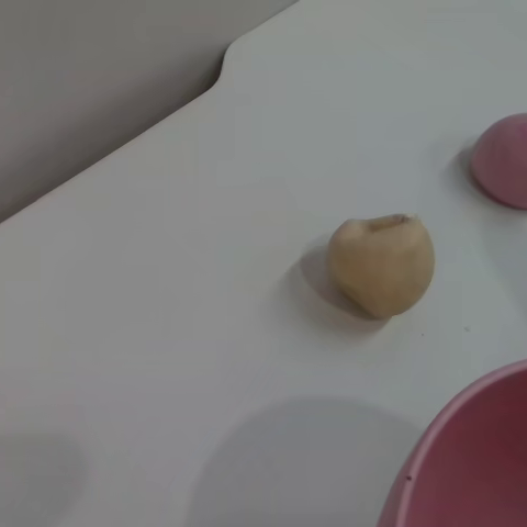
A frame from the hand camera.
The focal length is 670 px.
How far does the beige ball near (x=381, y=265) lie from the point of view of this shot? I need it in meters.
0.346m

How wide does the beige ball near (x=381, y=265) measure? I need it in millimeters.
56mm

